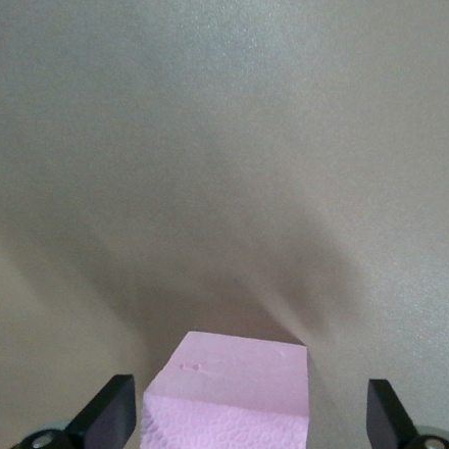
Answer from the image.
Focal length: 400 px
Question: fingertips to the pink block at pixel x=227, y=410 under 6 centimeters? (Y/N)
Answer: Y

